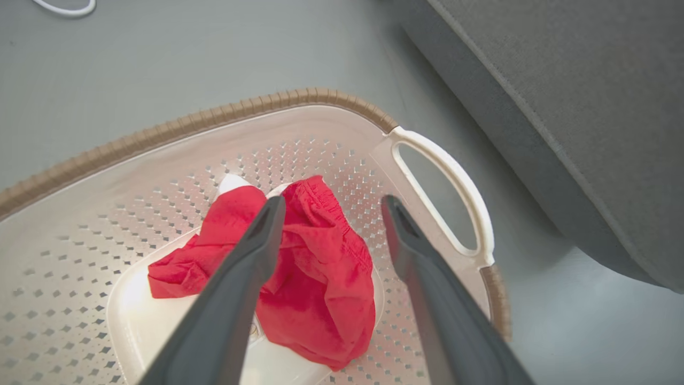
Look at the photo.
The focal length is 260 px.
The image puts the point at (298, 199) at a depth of 19.8 cm.
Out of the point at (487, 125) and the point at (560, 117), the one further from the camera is the point at (487, 125).
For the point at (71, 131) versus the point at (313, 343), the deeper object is the point at (71, 131).
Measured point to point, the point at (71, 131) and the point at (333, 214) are 33.6 cm apart.
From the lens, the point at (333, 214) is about 19.7 cm away.
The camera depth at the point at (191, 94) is 34.0 cm.
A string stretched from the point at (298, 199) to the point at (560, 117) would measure 27.5 cm.
